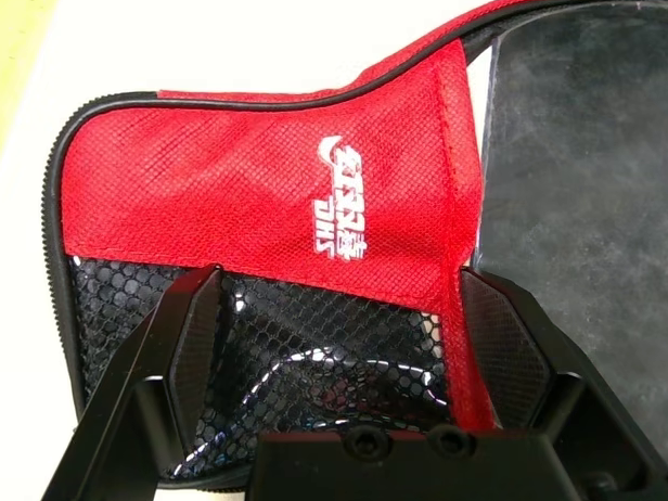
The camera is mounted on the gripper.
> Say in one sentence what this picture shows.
A black gripper is positioned over a red fabric case with black mesh, black edging and white printed lettering.
> How far does the point at (580, 144) lie from the point of view of this shot? Reply in plain English.
From the viewpoint of this photo, the point at (580, 144) is 158 mm away.
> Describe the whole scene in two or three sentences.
A red fabric case with black piping and a black mesh section lies on a pale surface, with white Chinese characters and the letters DHS printed on it. A smooth dark grey panel with a rounded edge is on the right. Two black gripper fingers reach in from the bottom of the view, and there is a patch of yellow-green in the top left corner.
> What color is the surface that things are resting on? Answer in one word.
White
